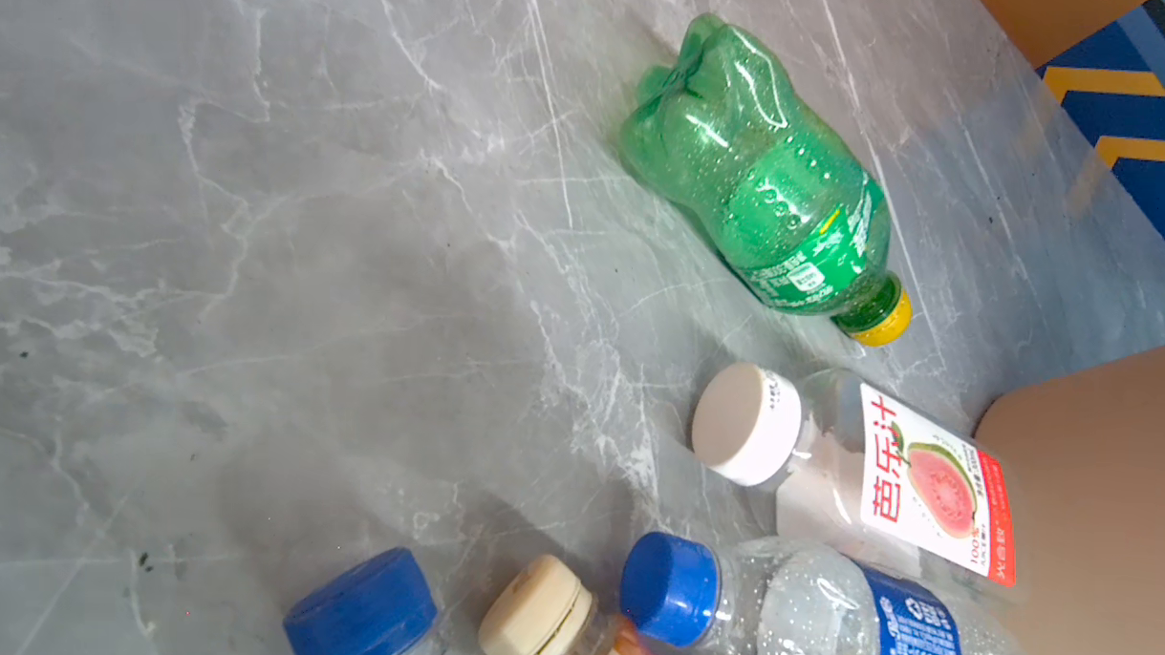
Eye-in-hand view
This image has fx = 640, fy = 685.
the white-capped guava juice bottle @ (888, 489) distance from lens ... 0.235 m
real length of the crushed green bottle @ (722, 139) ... 0.159 m
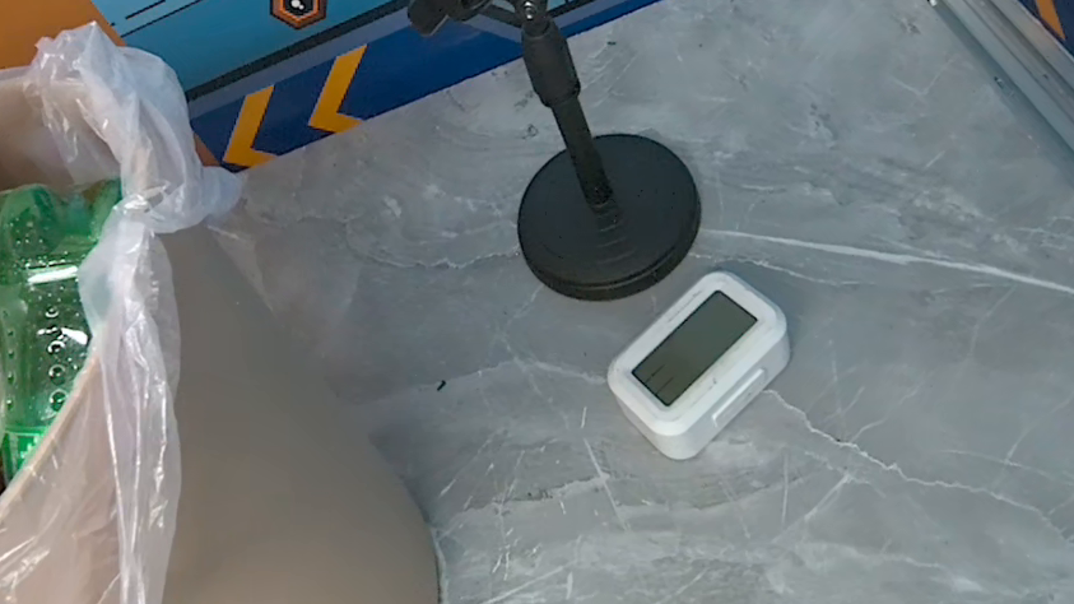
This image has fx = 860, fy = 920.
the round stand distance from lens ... 0.519 m
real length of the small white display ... 0.091 m
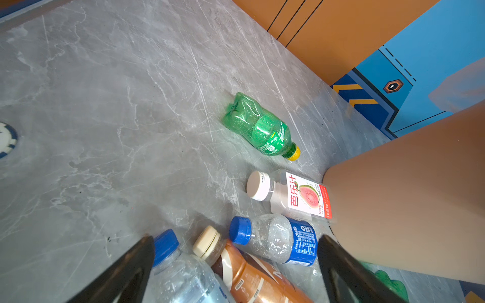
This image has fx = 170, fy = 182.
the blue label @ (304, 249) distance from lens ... 0.220 m
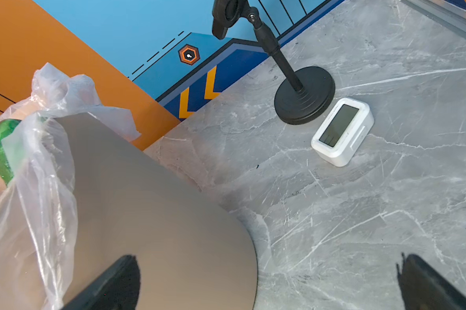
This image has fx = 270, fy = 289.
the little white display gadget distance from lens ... 0.367 m
